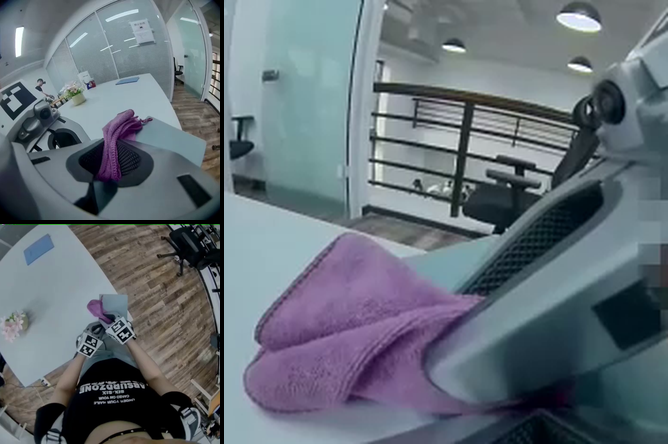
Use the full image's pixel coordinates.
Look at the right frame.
<question>Which of the spot at column 444, row 375 or the spot at column 553, row 29 is the shorter distance from the camera?</question>
<answer>The spot at column 444, row 375</answer>
<question>The spot at column 308, row 201 is how far from the camera?</question>
<answer>8 ft</answer>
<question>The spot at column 370, row 78 or the spot at column 536, row 67, farther from camera?</question>
<answer>The spot at column 536, row 67</answer>
